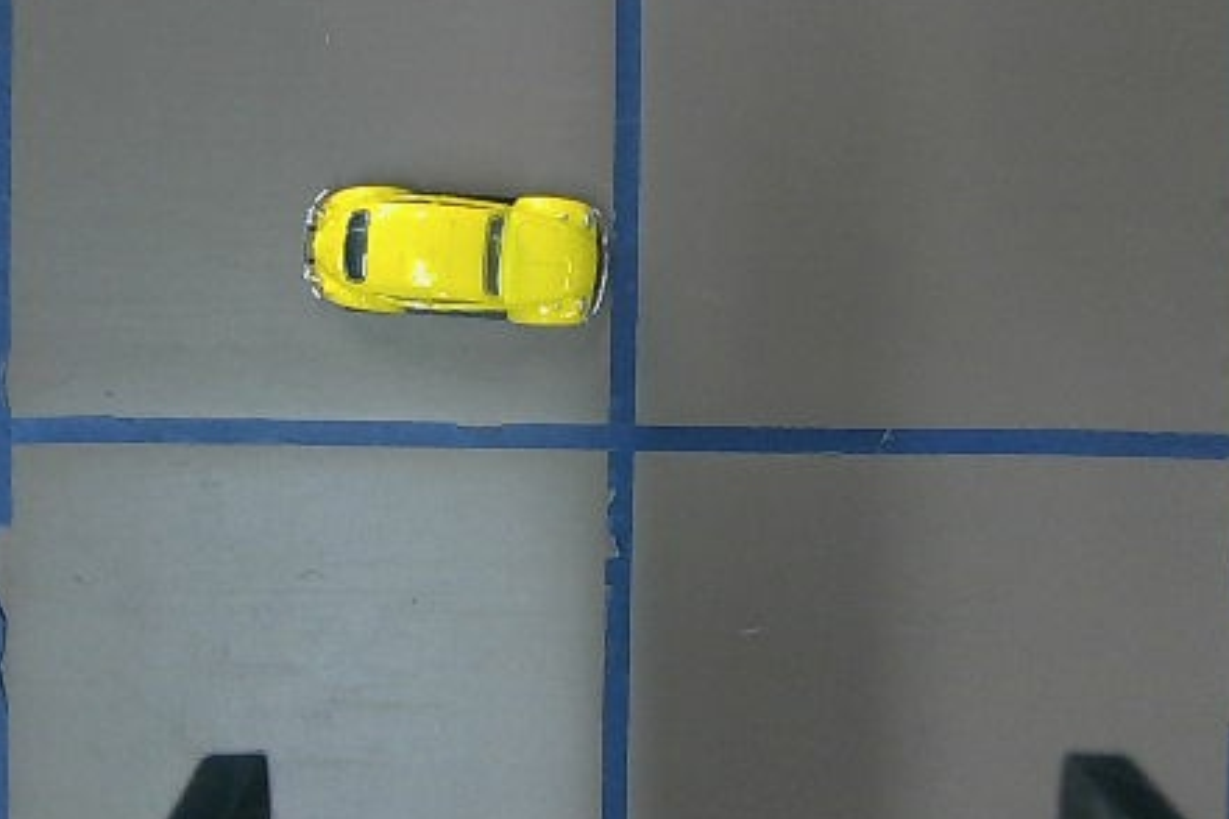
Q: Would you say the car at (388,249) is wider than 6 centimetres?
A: no
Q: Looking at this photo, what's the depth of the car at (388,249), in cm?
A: 46.8 centimetres
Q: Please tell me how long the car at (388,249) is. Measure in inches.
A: 4.4 inches
